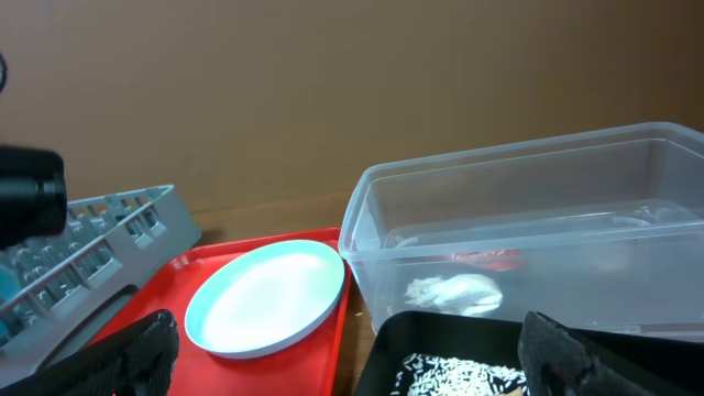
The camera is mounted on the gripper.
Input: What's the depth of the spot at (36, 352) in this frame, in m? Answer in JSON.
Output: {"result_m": 0.369}
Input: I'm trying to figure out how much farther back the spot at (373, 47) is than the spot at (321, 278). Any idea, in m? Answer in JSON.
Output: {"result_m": 0.118}
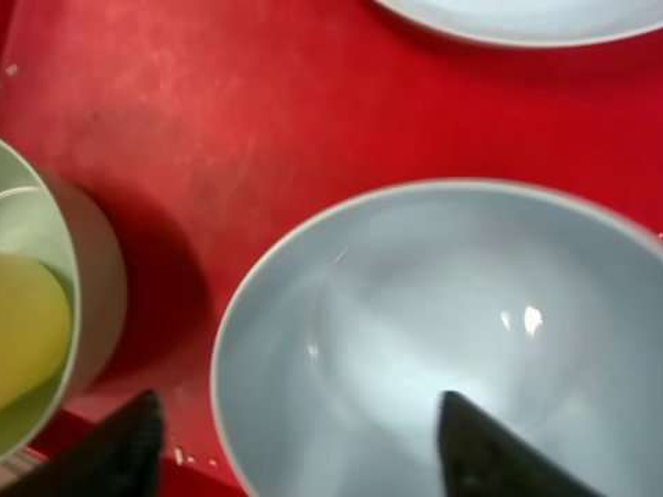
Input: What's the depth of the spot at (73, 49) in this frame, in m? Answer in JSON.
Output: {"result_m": 0.181}
